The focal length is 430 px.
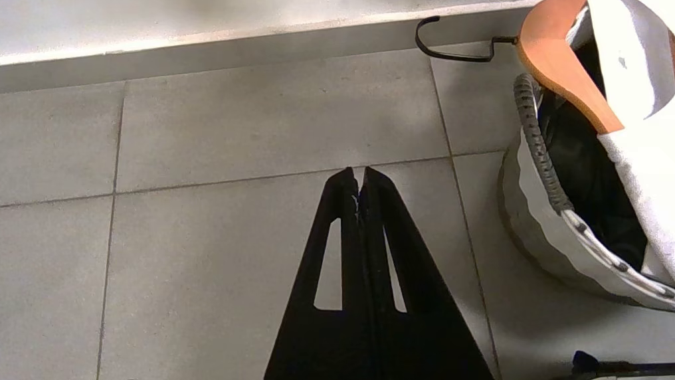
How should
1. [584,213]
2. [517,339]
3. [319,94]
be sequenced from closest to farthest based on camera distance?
[584,213] < [517,339] < [319,94]

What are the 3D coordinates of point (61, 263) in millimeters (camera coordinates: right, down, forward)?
(-449, 119, 690)

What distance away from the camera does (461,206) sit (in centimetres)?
70.9

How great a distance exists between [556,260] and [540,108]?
0.616 ft

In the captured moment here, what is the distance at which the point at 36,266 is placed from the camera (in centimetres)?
68.9

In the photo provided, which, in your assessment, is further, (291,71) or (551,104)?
(291,71)

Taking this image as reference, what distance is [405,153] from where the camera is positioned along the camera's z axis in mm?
745

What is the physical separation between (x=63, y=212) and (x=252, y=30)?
0.447m

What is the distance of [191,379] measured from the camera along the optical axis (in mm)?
631

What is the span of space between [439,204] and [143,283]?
0.490m

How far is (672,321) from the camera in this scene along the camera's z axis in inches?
24.99

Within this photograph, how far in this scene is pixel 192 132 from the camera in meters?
0.766

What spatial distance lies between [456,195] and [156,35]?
1.873 ft

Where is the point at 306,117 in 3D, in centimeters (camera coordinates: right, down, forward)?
(-5.3, -12.8, 77.2)

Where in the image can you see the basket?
(548,248)

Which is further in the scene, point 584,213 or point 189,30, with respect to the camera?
point 189,30

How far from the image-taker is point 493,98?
778 mm

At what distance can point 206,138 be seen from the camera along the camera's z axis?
762mm
